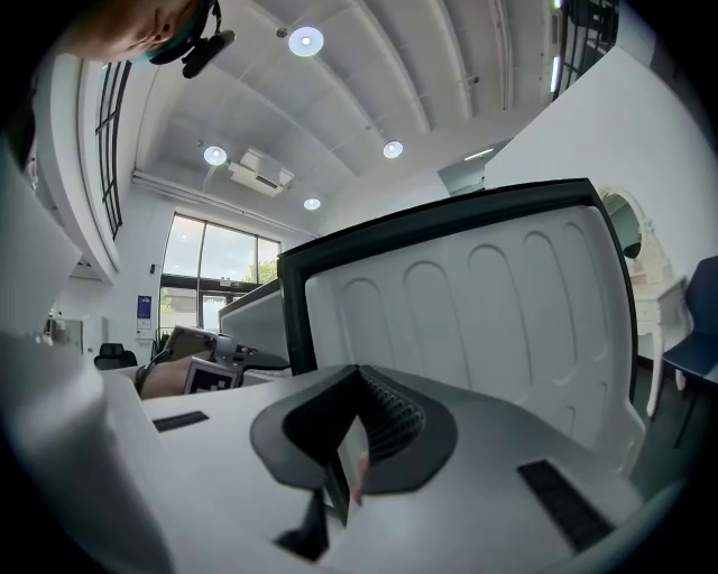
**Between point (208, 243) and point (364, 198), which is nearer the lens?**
point (208, 243)

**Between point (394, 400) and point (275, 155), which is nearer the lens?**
point (394, 400)

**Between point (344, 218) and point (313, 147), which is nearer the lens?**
point (313, 147)

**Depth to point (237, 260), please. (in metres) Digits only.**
3.94

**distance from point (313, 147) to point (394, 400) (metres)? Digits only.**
5.26

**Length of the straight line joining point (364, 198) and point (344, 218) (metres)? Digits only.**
0.87

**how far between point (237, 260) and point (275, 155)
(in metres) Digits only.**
2.98

